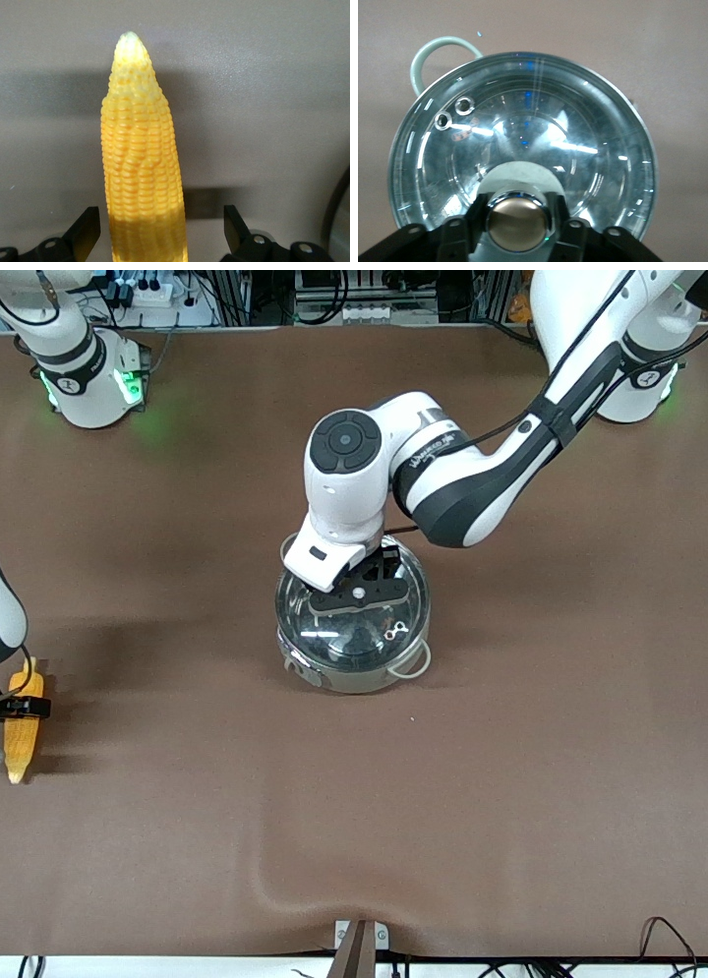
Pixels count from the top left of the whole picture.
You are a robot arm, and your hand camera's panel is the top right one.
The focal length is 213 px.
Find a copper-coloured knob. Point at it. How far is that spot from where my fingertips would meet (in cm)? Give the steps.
Where the fingertips would meet: at (521, 213), depth: about 16.4 cm
Copper-coloured knob: at (516, 225), depth: about 13.3 cm
Forward = object depth - fingertip depth = 13.3 - 16.4 = -3.1 cm
Right of the fingertips: about -0.1 cm
Down from the fingertips: about -0.4 cm
Straight-line distance = sqrt(forward^2 + right^2 + down^2) = sqrt((-3.1)^2 + (-0.1)^2 + (-0.4)^2) = 3.1 cm
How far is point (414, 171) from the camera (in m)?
0.195
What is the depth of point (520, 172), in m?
0.155
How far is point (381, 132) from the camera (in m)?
0.317
